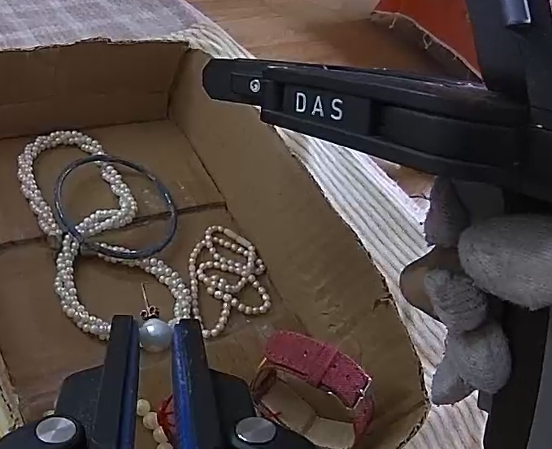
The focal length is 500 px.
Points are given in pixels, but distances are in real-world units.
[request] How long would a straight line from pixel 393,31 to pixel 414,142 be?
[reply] 166.2 centimetres.
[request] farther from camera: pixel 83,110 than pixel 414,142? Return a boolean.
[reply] True
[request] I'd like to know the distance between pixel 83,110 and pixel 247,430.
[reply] 26.2 centimetres.
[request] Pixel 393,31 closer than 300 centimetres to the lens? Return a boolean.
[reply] True
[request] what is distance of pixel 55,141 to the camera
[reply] 27.5 centimetres.
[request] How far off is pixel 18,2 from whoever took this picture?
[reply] 37.6 centimetres.
